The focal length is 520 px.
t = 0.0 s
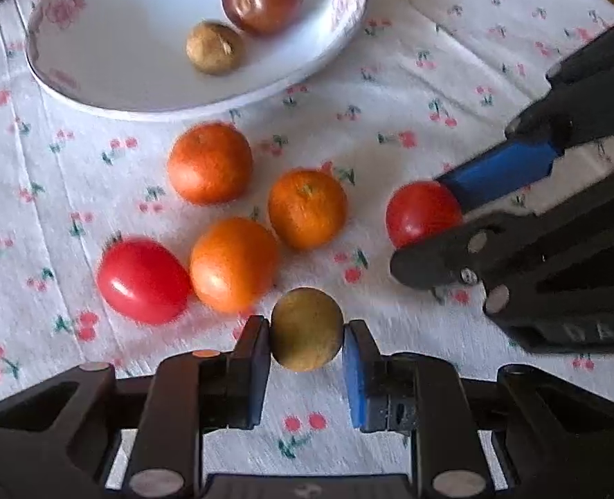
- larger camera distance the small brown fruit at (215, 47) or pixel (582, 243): The small brown fruit at (215, 47)
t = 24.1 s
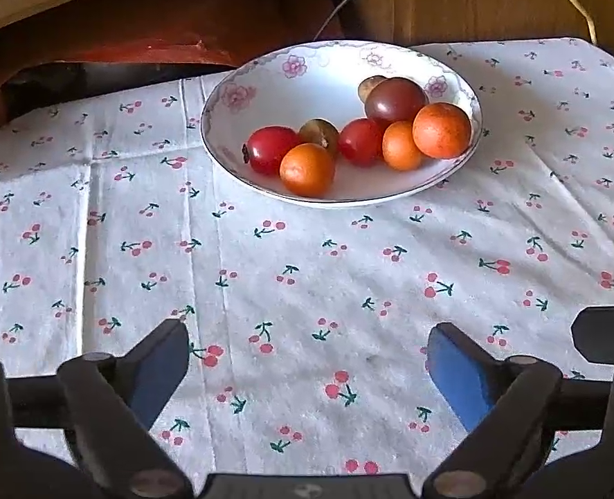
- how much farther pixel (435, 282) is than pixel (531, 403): 18 centimeters
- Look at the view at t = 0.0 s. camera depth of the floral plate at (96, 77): 24 centimeters
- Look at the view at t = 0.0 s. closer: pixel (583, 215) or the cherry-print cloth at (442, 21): Pixel (583, 215)
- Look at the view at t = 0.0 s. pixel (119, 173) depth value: 22 centimeters
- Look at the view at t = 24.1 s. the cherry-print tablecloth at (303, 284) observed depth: 27 centimeters
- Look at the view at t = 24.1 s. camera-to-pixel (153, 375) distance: 11 centimeters
